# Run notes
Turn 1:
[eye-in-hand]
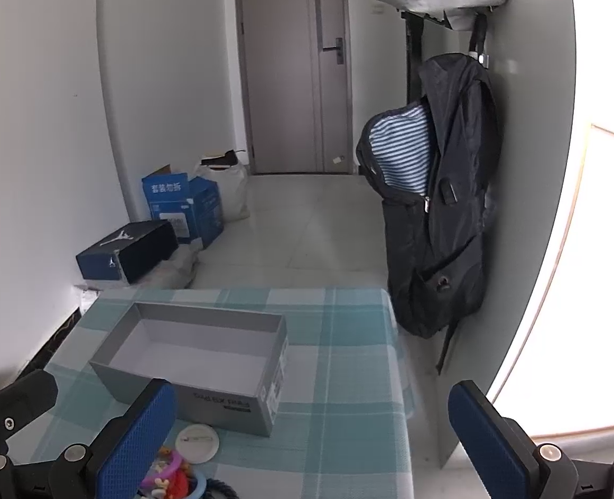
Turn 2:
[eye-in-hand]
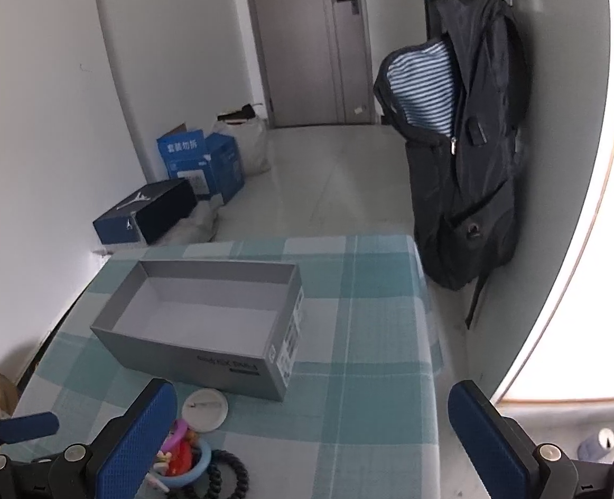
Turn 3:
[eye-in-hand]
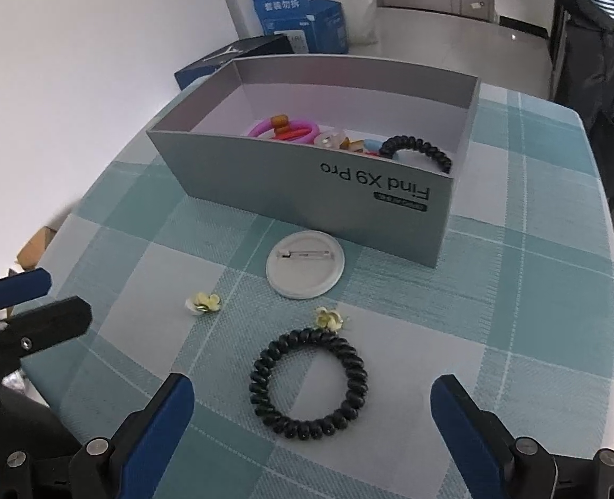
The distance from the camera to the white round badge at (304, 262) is 0.17 metres.
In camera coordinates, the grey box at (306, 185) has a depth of 0.15 metres.
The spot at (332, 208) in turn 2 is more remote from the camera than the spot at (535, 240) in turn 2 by 0.98 metres.
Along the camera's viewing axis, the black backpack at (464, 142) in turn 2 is 0.39 metres out.
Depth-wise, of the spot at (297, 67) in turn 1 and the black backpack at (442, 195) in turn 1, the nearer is the black backpack at (442, 195) in turn 1.
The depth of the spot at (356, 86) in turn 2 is 2.20 metres.
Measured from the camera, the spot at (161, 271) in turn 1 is 1.11 metres away.
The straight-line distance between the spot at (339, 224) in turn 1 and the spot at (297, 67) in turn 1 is 1.38 metres.
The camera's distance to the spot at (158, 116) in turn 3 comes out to 0.33 metres.
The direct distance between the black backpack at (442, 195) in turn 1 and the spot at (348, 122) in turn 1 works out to 2.09 metres.
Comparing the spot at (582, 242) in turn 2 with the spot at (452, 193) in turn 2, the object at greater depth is the spot at (452, 193) in turn 2.
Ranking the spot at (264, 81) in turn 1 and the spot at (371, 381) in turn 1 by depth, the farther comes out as the spot at (264, 81) in turn 1.
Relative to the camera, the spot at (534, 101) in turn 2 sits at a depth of 0.33 metres.
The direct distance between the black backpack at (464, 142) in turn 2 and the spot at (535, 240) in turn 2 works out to 0.16 metres.
